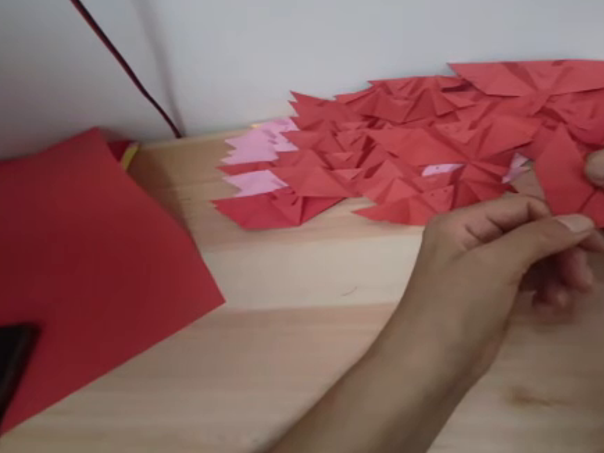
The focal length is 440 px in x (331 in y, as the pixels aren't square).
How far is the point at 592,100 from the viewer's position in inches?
10.62

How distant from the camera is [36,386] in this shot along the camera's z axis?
0.367 meters

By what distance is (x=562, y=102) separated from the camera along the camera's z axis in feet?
0.911

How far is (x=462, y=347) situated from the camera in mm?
189

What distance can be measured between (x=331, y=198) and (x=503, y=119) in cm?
15.1

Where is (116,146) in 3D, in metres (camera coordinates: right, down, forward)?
(-0.189, -0.113, 0.484)

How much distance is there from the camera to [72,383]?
0.356 meters

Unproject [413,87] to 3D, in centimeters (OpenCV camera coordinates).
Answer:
(8.8, -14.5, 32.2)

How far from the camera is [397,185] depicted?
0.315 meters

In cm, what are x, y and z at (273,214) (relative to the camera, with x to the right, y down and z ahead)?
(-2.0, -1.4, 35.3)

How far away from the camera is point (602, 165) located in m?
0.195

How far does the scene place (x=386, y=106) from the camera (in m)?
0.328

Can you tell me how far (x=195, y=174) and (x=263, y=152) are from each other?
8.3cm

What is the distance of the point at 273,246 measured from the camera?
34.3cm
